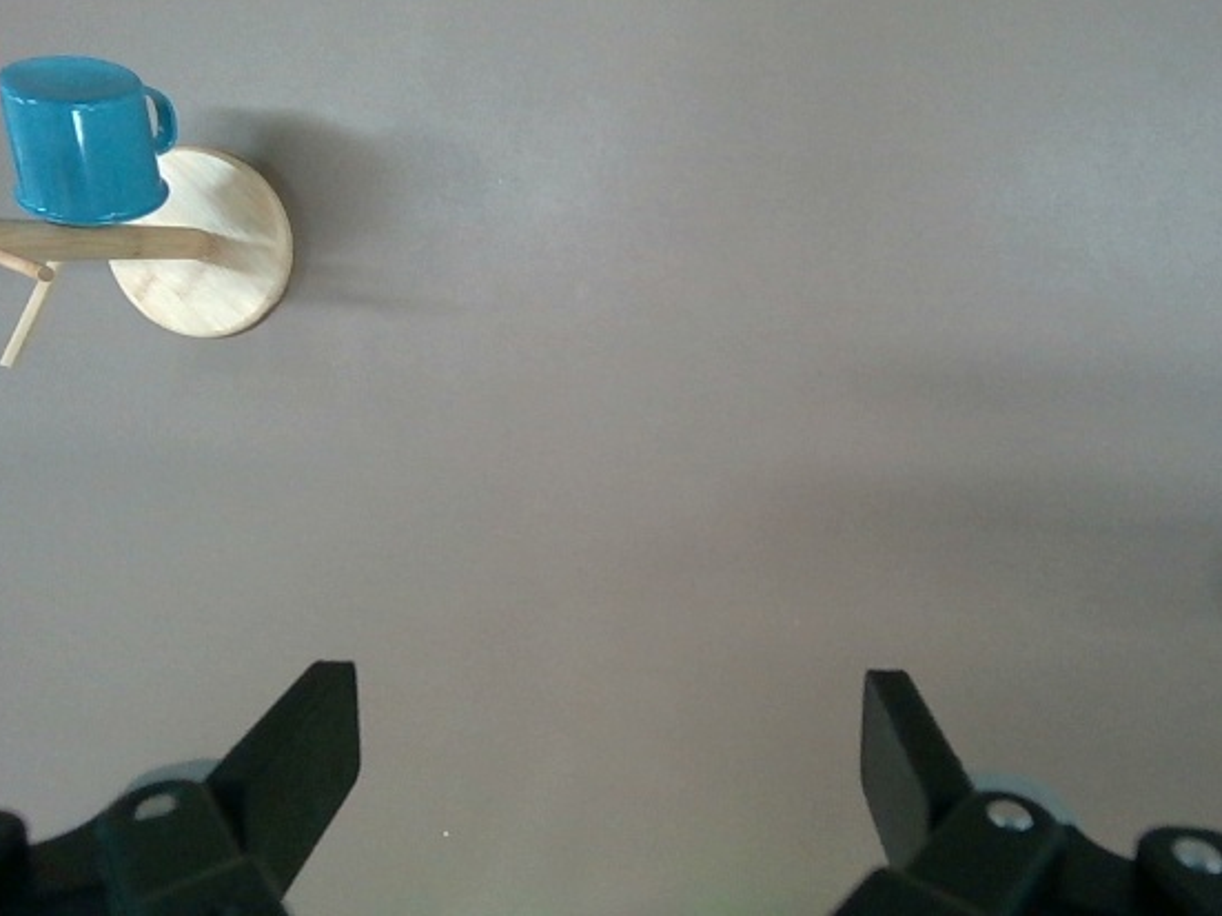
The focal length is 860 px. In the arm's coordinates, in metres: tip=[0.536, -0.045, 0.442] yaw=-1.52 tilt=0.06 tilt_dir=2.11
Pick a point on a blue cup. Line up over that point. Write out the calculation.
Blue cup: pixel (85, 145)
Spot straight below the gripper: (683, 409)
Error right in the image ≈ -0.306 m
Error up in the image ≈ 0.163 m
Image right, in the arm's axes = (cos(yaw), sin(yaw)) = (cos(-1.52), sin(-1.52)) = (0.051, -0.999)
Image up, in the arm's axes = (-sin(yaw), cos(yaw)) = (0.999, 0.051)
Move = error right × image right + error up × image up = -0.306 × (0.051, -0.999) + 0.163 × (0.999, 0.051) = (0.147, 0.314) m
Goal = tip + move = (0.536, -0.045) + (0.147, 0.314) = (0.683, 0.269) m
Length of the move = √(0.147² + 0.314²) = 0.347 m
Lined up before moving (within 0.02 m)? 0.347 ≥ 0.02, so no
